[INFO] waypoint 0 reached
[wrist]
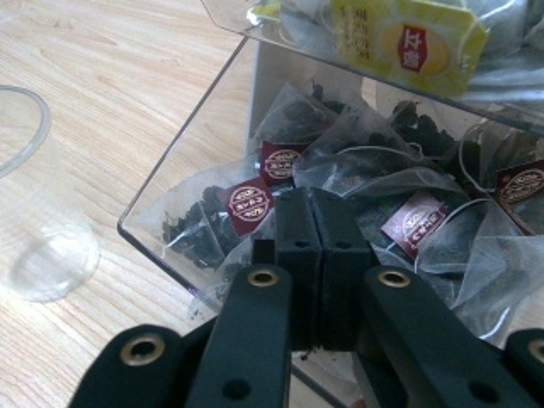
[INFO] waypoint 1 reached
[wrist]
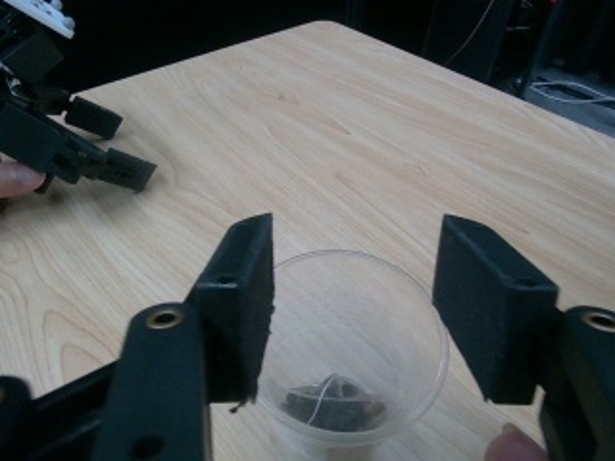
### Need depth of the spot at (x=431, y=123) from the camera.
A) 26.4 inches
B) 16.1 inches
B)

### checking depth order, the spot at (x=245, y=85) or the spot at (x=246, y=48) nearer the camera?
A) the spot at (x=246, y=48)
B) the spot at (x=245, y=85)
B)

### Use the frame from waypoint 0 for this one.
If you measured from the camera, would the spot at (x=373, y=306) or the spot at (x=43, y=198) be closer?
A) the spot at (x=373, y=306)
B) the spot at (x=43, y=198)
A)

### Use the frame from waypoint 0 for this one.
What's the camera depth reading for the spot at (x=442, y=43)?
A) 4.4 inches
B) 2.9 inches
B)

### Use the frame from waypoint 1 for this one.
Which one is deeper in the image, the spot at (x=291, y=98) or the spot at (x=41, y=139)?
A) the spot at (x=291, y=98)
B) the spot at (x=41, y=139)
A)

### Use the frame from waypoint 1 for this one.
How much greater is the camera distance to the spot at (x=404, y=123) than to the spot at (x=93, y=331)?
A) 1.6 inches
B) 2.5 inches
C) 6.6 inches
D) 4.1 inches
C)

